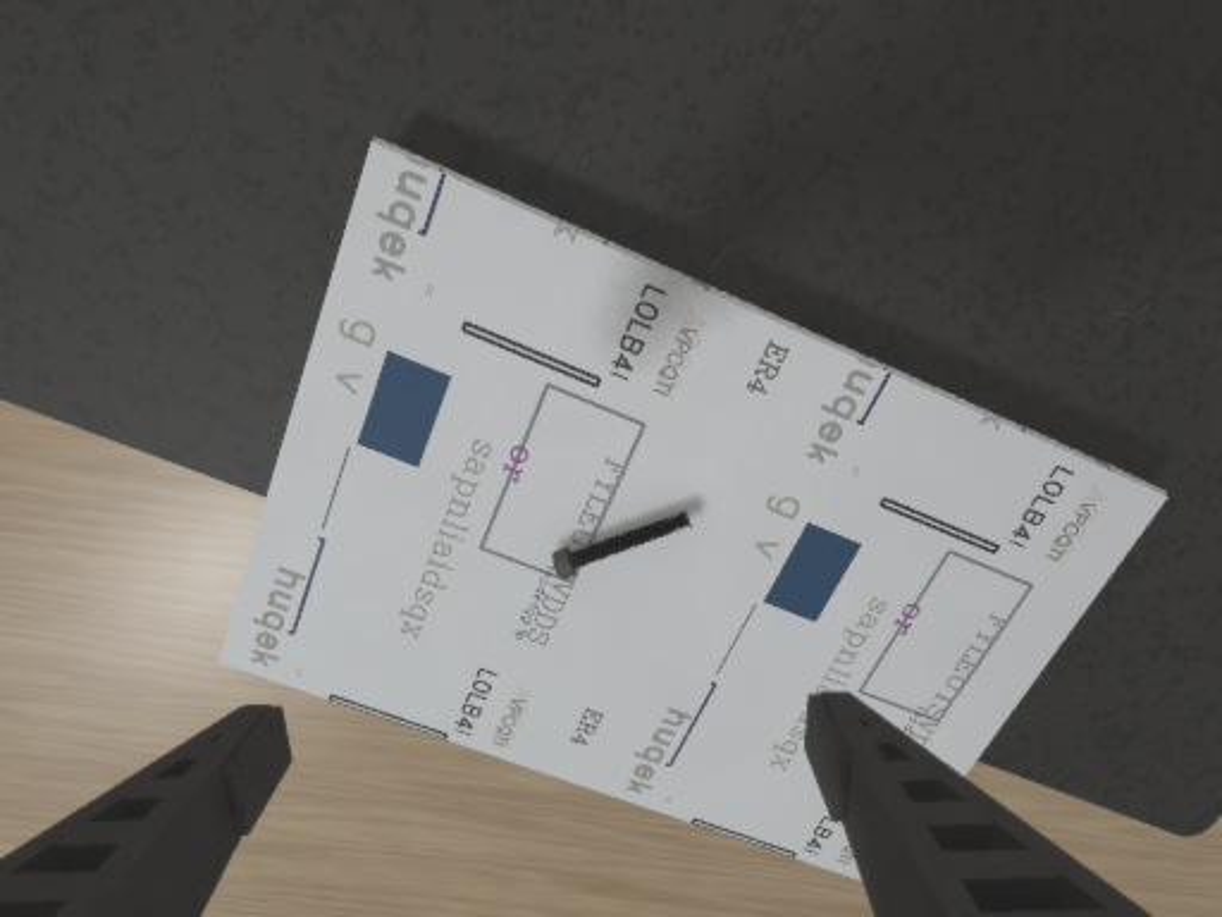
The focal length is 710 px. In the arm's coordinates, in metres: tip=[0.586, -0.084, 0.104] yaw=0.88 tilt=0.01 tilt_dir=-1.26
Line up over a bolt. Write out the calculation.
Bolt: pixel (616, 545)
Going straight down, the gripper lands at: (573, 508)
Gap right in the image ≈ 0.011 m
Gap up in the image ≈ -0.008 m
Image right, in the arm's axes = (cos(yaw), sin(yaw)) = (cos(0.88), sin(0.88)) = (0.637, 0.771)
Image up, in the arm's axes = (-sin(yaw), cos(yaw)) = (-0.771, 0.637)
Move = gap right × image right + gap up × image up = 0.011 × (0.637, 0.771) + (-0.008) × (-0.771, 0.637) = (0.013, 0.003) m
Goal = tip + move = (0.586, -0.084) + (0.013, 0.003) = (0.599, -0.081) m
Distance to move = √(0.013² + 0.003²) = 0.013 m
Lined up already (within 0.02 m)? 0.013 < 0.02, so yes
